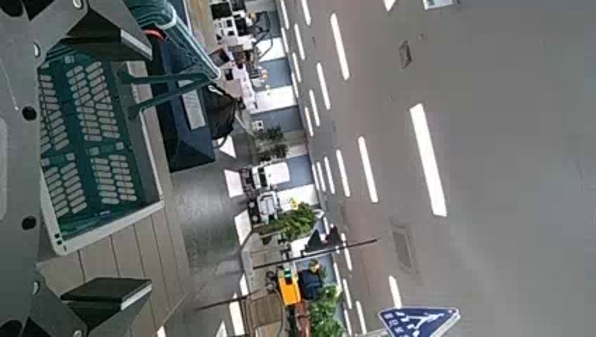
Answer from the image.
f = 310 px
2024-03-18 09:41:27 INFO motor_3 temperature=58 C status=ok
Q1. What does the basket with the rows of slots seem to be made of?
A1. It seems to be made of plastic.

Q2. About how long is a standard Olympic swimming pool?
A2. An Olympic swimming pool is 50 metres long.

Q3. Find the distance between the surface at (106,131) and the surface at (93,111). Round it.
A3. 1 in

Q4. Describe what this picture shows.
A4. A sideways view of a large indoor room with rows of ceiling lights, some plants and desks in the background, and a slotted basket on a surface close to the camera.

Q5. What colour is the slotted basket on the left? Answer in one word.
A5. Green

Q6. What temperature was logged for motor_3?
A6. 58 C

